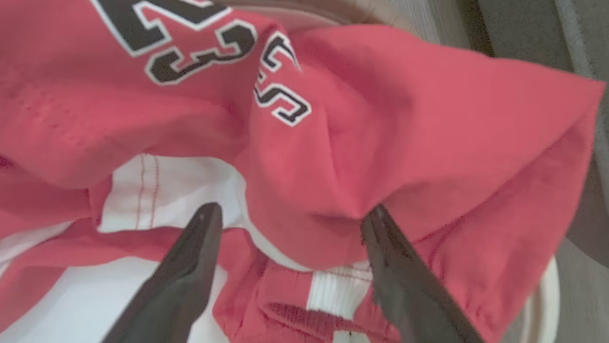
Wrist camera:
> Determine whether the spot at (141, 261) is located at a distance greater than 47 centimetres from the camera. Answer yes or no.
no
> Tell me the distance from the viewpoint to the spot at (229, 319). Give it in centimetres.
19.4 centimetres
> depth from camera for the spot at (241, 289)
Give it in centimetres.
18.9 centimetres
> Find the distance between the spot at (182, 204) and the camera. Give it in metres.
0.138 metres
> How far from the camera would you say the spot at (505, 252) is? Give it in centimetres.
11.0 centimetres
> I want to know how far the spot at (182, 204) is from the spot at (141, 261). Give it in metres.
0.075 metres
